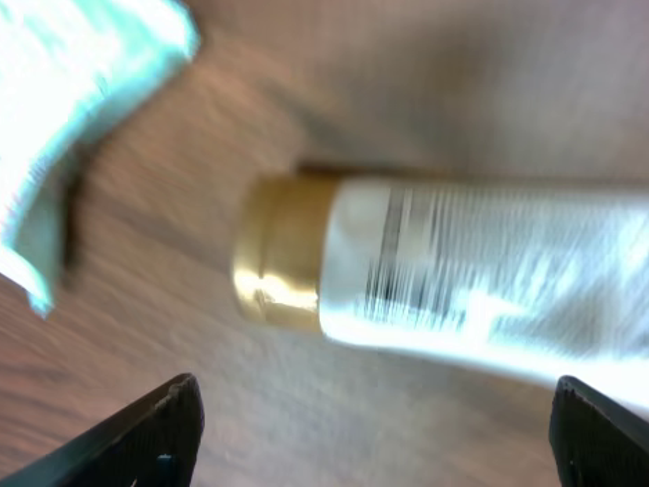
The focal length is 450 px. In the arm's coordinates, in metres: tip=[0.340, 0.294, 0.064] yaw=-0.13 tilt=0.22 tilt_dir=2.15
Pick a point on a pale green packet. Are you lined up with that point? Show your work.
Pale green packet: at (56, 57)
Spot straight below the gripper: (384, 355)
Gap right in the image ≈ -0.102 m
Gap up in the image ≈ 0.075 m
Image right, in the arm's axes = (cos(yaw), sin(yaw)) = (cos(-0.13), sin(-0.13)) = (0.992, -0.130)
Image up, in the arm's axes = (-sin(yaw), cos(yaw)) = (0.130, 0.992)
Move = gap right × image right + gap up × image up = -0.102 × (0.992, -0.130) + 0.075 × (0.130, 0.992) = (-0.091, 0.088) m
New position = tip + move = (0.340, 0.294) + (-0.091, 0.088) = (0.249, 0.382) m
Length of the move = √((-0.091)² + 0.088²) = 0.127 m
Lined up (within 0.02 m)? 0.127 ≥ 0.02, so no
